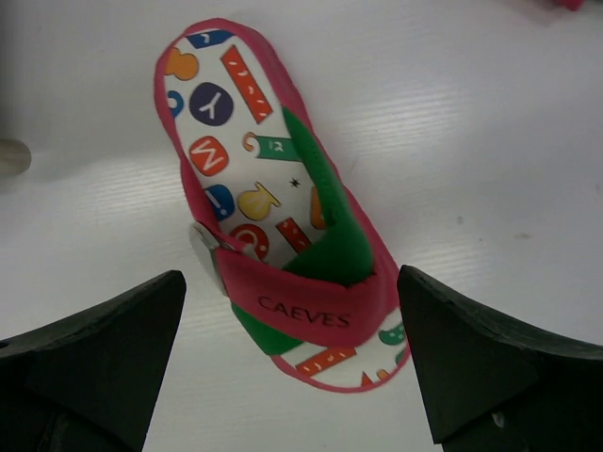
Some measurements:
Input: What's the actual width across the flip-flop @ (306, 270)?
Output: About 7.1 cm
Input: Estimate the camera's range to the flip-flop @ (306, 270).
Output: About 18.1 cm
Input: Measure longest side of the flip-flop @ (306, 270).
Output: About 24.3 cm
